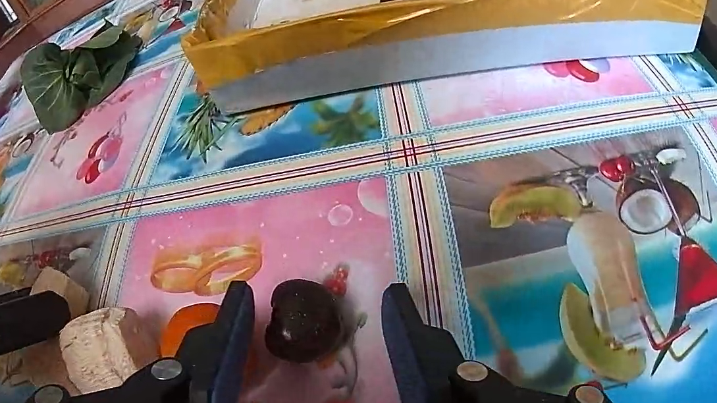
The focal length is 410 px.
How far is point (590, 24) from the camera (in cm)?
14.9
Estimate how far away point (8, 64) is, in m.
1.143
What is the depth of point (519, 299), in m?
0.117
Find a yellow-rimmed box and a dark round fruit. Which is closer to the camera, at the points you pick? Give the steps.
Yellow-rimmed box: pixel (329, 37), depth ≈ 17.0 cm
Dark round fruit: pixel (304, 331), depth ≈ 11.7 cm
Comparison: 11.7 < 17.0
Closer: dark round fruit
